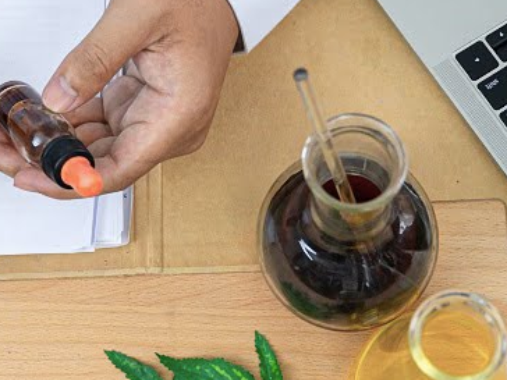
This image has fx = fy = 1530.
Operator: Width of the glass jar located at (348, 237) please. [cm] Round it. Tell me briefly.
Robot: The glass jar located at (348, 237): about 9 centimetres.
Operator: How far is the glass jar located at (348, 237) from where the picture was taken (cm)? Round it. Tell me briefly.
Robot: Approximately 73 centimetres.
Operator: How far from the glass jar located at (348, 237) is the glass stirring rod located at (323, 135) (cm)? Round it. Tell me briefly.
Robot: I'd say 6 centimetres.
